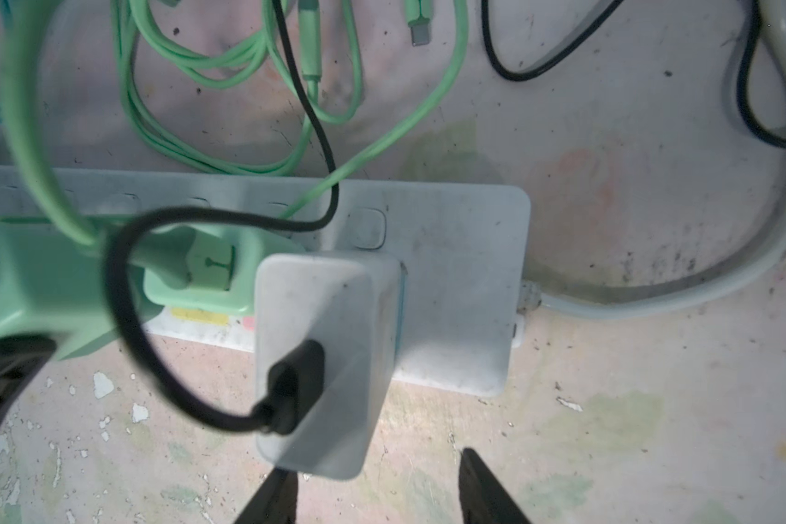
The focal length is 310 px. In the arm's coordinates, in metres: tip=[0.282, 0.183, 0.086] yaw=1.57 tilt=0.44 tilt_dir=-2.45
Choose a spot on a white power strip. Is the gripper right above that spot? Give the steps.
White power strip: pixel (452, 266)
Where the gripper would land: (412, 372)
Offset right in the image ≈ 0.020 m
Offset up in the image ≈ 0.054 m
Image right, in the arm's axes = (cos(yaw), sin(yaw)) = (cos(1.57), sin(1.57)) = (0.001, 1.000)
Image up, in the arm's axes = (-sin(yaw), cos(yaw)) = (-1.000, 0.001)
Move = offset right × image right + offset up × image up = 0.020 × (0.001, 1.000) + 0.054 × (-1.000, 0.001) = (-0.054, 0.020) m
Target = tip + move = (0.282, 0.183) + (-0.054, 0.020) = (0.228, 0.203) m
Length of the move = √((-0.054)² + 0.020²) = 0.058 m
Lined up (within 0.02 m)? 0.058 ≥ 0.02, so no
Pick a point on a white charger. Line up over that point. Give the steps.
White charger: pixel (332, 357)
Where the gripper would land: (412, 372)
Offset right in the image ≈ -0.003 m
Offset up in the image ≈ 0.038 m
Image right, in the arm's axes = (cos(yaw), sin(yaw)) = (cos(1.57), sin(1.57)) = (0.001, 1.000)
Image up, in the arm's axes = (-sin(yaw), cos(yaw)) = (-1.000, 0.001)
Move = offset right × image right + offset up × image up = -0.003 × (0.001, 1.000) + 0.038 × (-1.000, 0.001) = (-0.038, -0.003) m
Target = tip + move = (0.282, 0.183) + (-0.038, -0.003) = (0.244, 0.180) m
Length of the move = √((-0.038)² + (-0.003)²) = 0.038 m
Lined up to begin with (within 0.02 m)? 0.038 ≥ 0.02, so no
